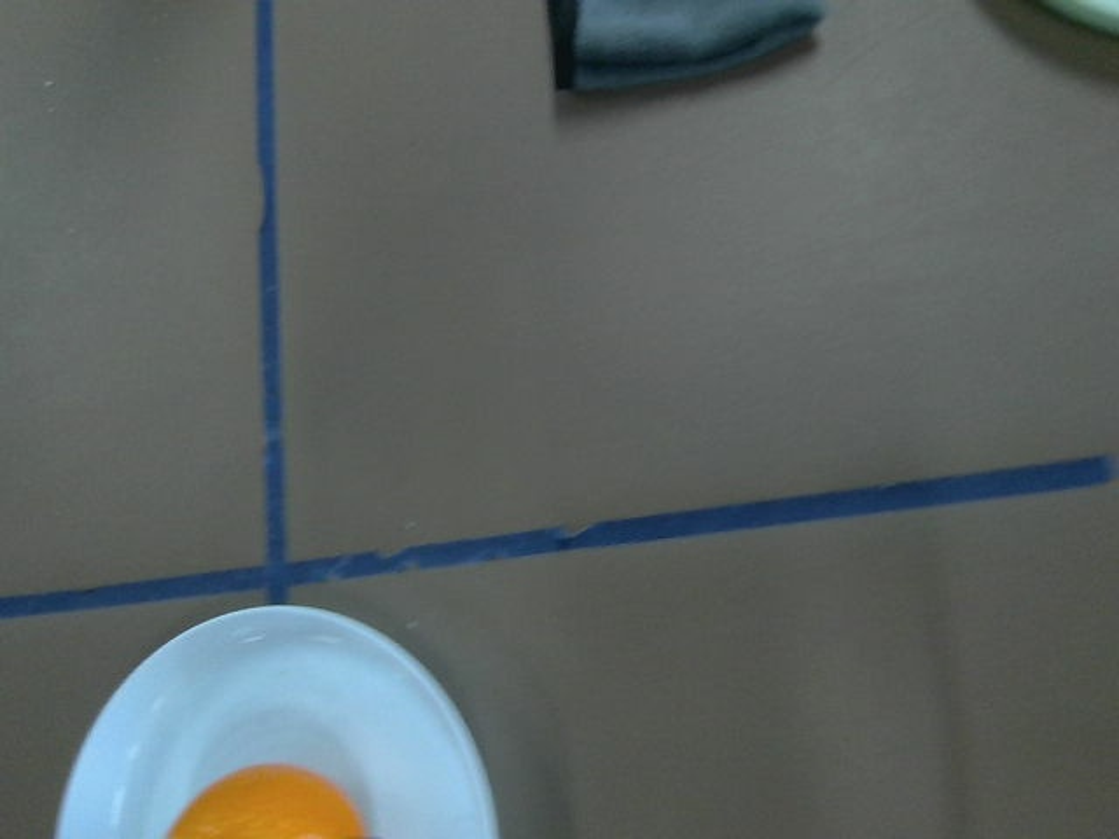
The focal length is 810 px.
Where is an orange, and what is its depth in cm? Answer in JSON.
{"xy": [268, 810], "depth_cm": 31.9}
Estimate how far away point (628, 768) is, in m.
0.310
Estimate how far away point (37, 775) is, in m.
0.363
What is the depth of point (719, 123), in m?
0.347
